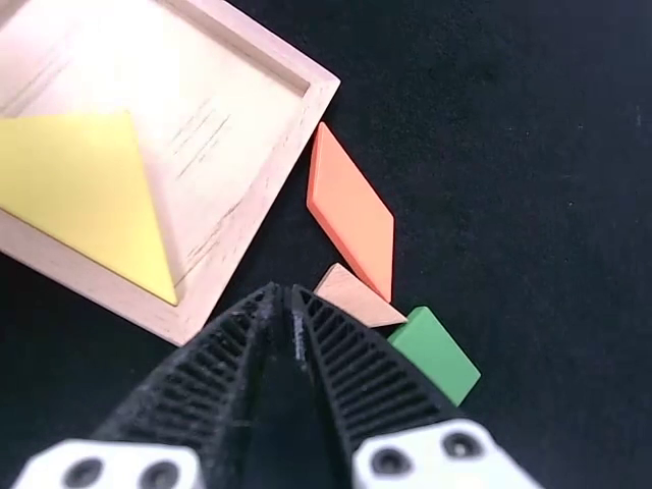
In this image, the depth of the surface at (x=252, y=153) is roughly 17.7 centimeters.
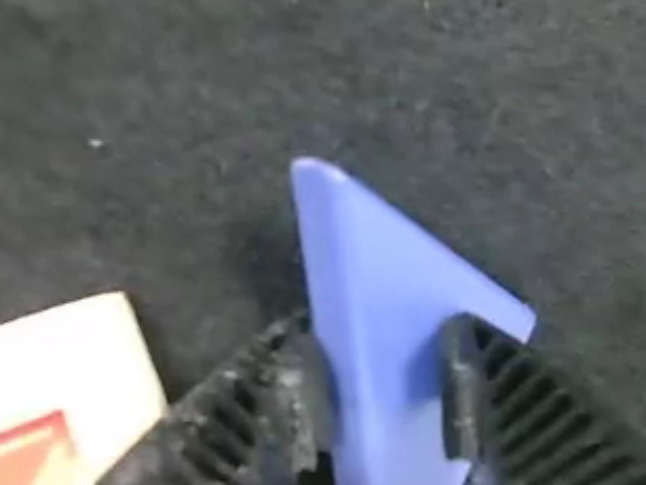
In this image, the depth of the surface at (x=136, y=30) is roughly 11.2 centimeters.
